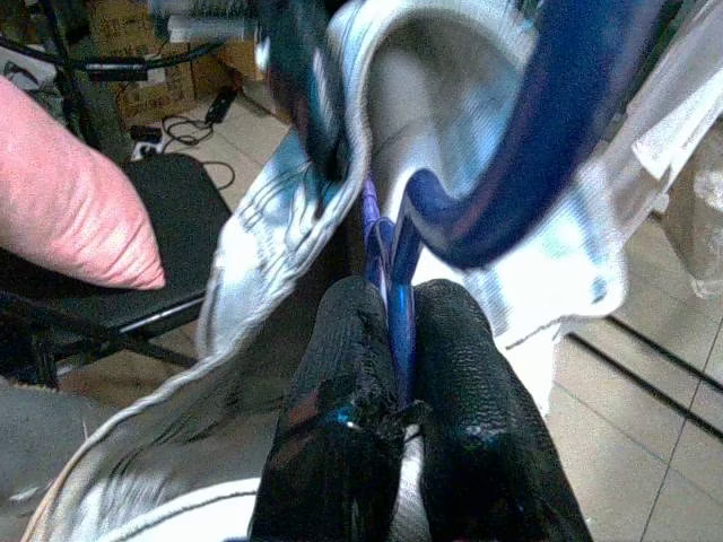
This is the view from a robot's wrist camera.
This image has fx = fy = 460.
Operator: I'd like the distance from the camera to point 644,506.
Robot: It's about 897 millimetres away.
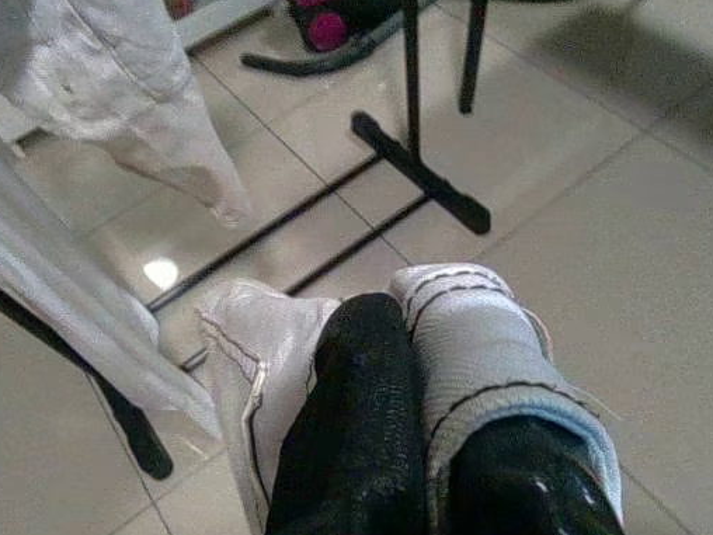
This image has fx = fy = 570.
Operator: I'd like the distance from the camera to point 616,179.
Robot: It's about 963 millimetres away.
